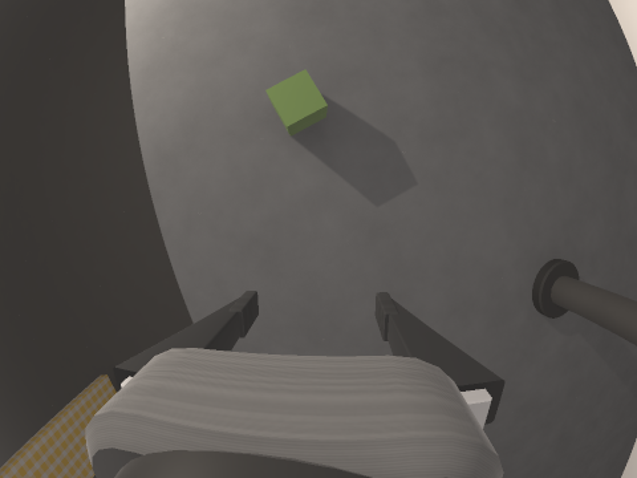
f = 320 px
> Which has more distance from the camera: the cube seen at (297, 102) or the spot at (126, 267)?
The spot at (126, 267).
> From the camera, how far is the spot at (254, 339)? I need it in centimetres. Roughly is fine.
Approx. 38 centimetres.
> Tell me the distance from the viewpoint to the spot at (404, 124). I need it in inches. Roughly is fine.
Approx. 14 inches.
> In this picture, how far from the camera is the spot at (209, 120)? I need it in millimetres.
Approx. 353 millimetres.
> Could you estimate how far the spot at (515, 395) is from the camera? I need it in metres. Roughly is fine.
Approx. 0.40 metres.
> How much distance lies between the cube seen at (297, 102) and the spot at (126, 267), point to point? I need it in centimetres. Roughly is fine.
Approx. 117 centimetres.
